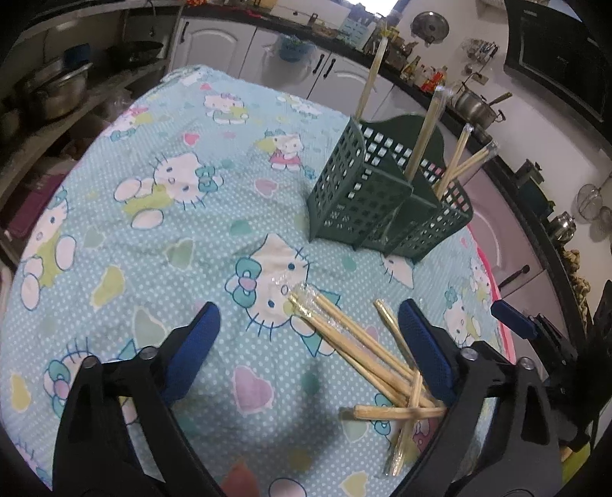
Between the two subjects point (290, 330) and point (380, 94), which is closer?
point (290, 330)

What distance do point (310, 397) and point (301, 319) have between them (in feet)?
0.228

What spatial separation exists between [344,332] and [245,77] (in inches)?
52.22

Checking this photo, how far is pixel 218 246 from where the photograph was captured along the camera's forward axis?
0.673 ft

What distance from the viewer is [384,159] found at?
0.252m

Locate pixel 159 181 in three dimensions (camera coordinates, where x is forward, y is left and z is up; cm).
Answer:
(21.6, 16.0, 6.8)

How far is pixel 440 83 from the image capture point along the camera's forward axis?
3.707 feet

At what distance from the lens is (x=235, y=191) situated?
253mm

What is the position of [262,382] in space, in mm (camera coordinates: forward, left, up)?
(154, 32, -104)

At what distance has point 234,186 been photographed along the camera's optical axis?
0.257 meters

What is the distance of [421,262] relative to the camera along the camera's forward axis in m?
0.321

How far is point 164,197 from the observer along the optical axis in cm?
20.8

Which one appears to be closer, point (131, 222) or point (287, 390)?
point (287, 390)

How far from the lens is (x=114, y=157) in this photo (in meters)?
0.205

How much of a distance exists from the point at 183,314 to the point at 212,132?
0.871 ft

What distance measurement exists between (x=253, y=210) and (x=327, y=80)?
1.199 meters

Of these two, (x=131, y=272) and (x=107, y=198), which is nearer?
(x=131, y=272)

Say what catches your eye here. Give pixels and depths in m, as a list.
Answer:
- light blue Hello Kitty cloth (172,198): 0.212 m
- dark green slotted utensil basket (382,198): 0.219 m
